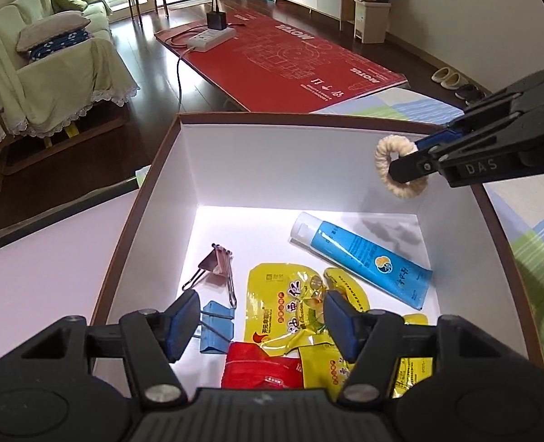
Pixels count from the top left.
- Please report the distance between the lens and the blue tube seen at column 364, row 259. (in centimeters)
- 29.3 cm
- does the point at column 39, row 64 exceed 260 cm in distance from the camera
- no
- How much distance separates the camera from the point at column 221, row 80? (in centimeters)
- 75.2 cm
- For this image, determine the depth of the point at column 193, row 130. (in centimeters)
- 28.3 cm
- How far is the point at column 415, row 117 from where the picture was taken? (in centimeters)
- 48.3 cm
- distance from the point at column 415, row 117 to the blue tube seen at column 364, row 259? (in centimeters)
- 31.0 cm
